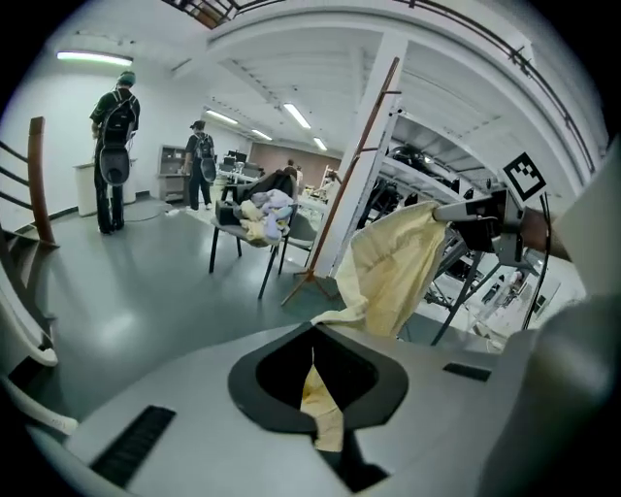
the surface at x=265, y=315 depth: 840 mm
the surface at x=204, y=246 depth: 1267 mm
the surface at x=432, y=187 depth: 1036 mm
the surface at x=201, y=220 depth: 1722 mm
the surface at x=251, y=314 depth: 814 mm
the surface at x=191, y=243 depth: 1229 mm
